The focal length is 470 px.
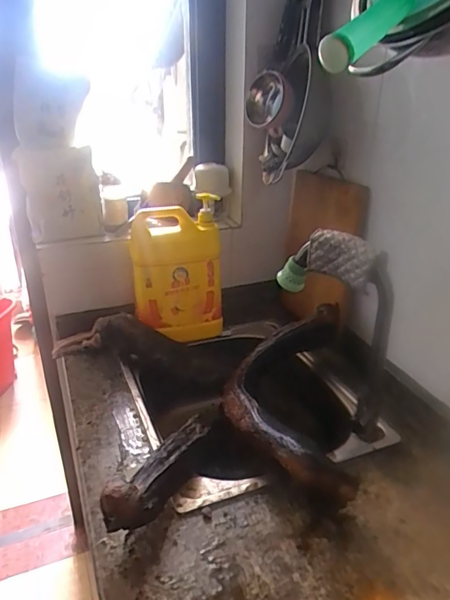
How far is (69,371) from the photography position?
0.956 metres

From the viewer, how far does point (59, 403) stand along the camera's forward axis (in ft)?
3.293

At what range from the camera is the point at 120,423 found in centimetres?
79.9

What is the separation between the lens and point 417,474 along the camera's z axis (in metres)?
0.720

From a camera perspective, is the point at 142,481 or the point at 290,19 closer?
the point at 142,481

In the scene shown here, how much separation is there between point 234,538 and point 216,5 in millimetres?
1111

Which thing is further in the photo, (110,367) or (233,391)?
(110,367)

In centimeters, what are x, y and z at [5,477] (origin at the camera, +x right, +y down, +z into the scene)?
(-76.9, 62.2, 163.5)

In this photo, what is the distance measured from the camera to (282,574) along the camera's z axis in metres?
0.571

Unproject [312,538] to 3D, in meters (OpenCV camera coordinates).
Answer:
(0.116, 0.314, 0.614)

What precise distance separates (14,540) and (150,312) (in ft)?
3.054

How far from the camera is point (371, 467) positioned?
2.398 ft

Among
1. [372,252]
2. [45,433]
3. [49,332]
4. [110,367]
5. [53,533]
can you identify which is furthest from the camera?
[45,433]

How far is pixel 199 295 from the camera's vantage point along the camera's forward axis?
3.263 ft

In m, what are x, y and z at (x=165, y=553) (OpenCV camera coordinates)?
(-0.076, 0.325, 0.596)

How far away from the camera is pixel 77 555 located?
1352 mm

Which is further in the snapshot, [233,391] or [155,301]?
[155,301]

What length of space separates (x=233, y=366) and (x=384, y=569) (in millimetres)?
437

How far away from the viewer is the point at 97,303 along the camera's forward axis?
1061 millimetres

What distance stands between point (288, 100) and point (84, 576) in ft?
4.422

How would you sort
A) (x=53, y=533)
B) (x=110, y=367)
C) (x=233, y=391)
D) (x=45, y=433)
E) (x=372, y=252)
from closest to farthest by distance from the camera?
(x=372, y=252) < (x=233, y=391) < (x=110, y=367) < (x=53, y=533) < (x=45, y=433)

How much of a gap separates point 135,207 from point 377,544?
0.849 meters

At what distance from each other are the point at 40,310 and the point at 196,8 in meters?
0.795
